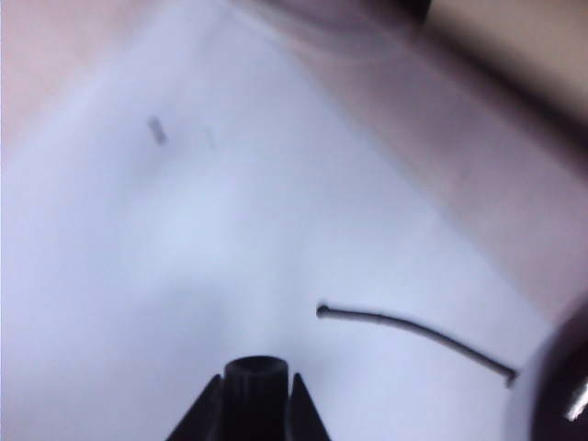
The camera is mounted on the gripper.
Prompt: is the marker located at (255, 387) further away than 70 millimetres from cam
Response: Yes.

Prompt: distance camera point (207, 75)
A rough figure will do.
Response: 169 millimetres.

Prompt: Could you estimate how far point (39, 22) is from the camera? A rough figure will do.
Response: 175 millimetres.

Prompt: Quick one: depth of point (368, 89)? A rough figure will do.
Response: 163 millimetres.

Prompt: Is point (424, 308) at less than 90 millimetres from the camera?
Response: No.

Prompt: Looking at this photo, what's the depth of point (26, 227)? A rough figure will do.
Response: 174 millimetres.

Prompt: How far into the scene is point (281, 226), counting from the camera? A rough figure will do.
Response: 165 millimetres.

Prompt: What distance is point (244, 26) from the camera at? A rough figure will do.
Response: 168 millimetres.

